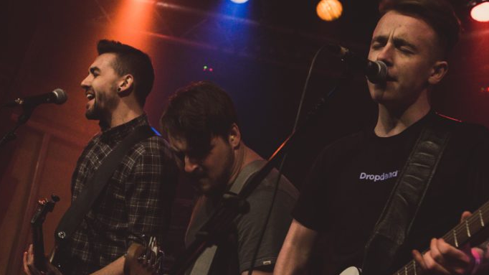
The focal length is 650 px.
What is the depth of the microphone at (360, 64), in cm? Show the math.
Edges: (339, 53), (388, 73)
True size parallel to the image plane: about 19.8 cm
Apparent size = sqrt((388 - 339)^2 + (73 - 53)^2) = 53 px
Distance from the camera = focal length * true size / apparent size = 650 * 19.8 / 53 = 242.8 cm
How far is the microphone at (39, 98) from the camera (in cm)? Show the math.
Edges: (9, 103), (67, 96)
True size parallel to the image plane: about 34.8 cm
Apparent size = sqrt((67 - 9)^2 + (103 - 96)^2) = 58 px
Distance from the camera = focal length * true size / apparent size = 650 * 34.8 / 58 = 390.0 cm
